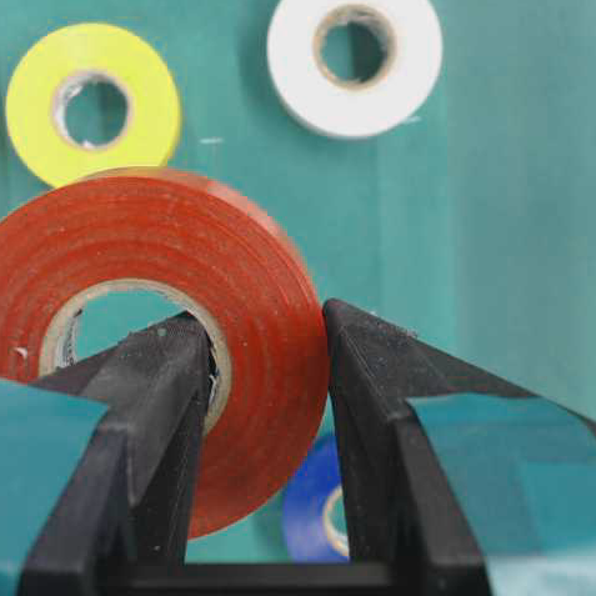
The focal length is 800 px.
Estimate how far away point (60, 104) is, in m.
0.36
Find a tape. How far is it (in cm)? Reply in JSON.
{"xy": [76, 55], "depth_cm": 35.5}
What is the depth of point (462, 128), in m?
0.38
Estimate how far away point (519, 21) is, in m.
0.38
